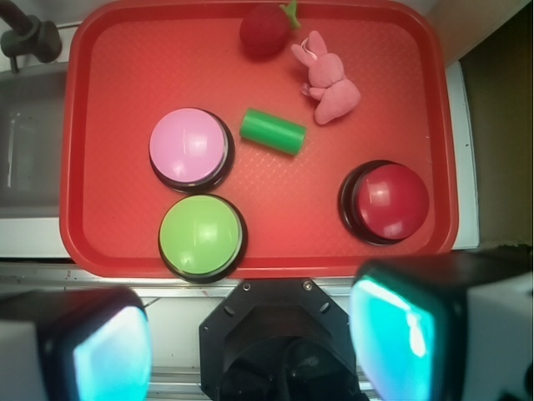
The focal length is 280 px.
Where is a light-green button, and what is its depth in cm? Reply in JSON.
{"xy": [201, 233], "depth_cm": 24.4}
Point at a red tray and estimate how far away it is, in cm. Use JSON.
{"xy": [108, 74], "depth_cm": 28.8}
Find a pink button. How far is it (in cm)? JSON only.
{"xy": [191, 145], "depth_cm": 25.2}
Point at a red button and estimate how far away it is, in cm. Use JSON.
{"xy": [390, 200], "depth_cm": 24.3}
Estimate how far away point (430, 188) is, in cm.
28.4
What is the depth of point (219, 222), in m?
0.247
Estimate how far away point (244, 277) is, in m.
0.264
